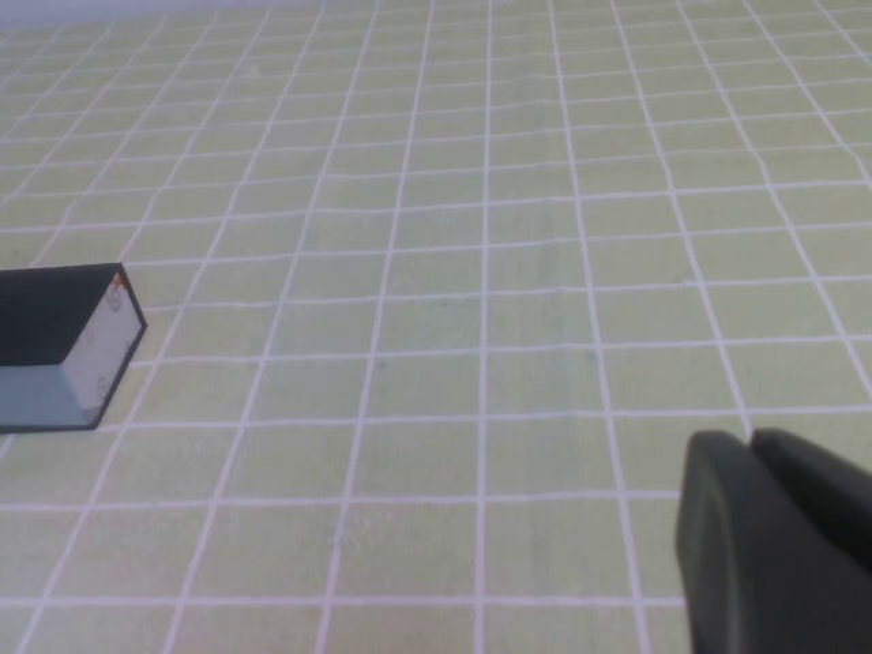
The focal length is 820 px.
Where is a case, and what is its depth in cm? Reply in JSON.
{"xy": [70, 346], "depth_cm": 34.6}
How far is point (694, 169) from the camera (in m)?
0.483
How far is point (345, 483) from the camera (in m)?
0.322
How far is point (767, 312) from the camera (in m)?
0.377
